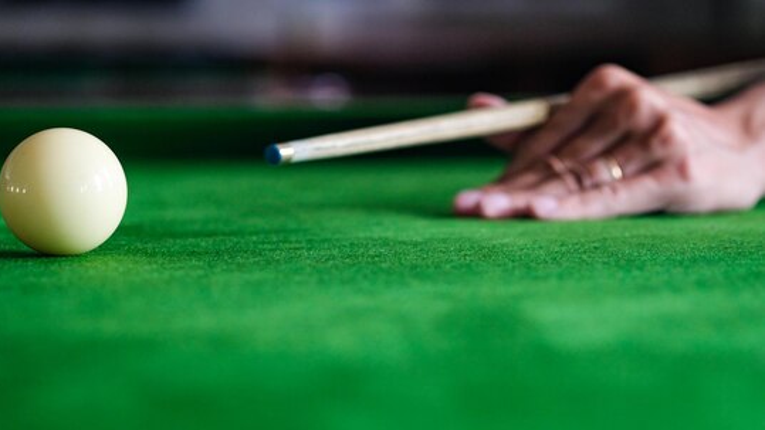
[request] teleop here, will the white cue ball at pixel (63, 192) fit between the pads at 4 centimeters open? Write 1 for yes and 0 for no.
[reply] 0
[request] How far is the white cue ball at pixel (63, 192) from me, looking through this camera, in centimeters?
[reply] 71.7
